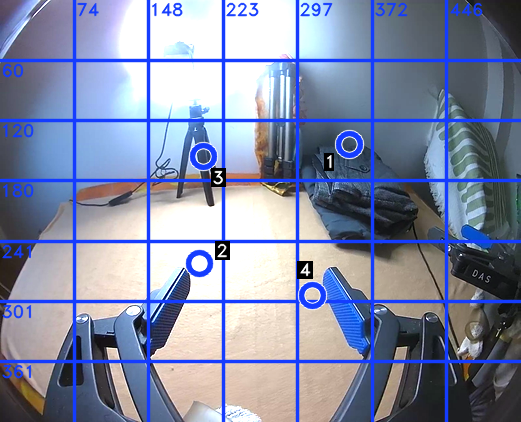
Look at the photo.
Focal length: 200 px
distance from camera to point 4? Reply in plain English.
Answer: I'd estimate 243 mm.
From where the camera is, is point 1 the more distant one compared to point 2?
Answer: Yes.
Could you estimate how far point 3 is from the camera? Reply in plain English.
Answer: About 360 mm from the camera.
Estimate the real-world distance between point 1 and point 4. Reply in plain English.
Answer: About 442 mm.
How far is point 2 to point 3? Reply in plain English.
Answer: Close to 202 mm.
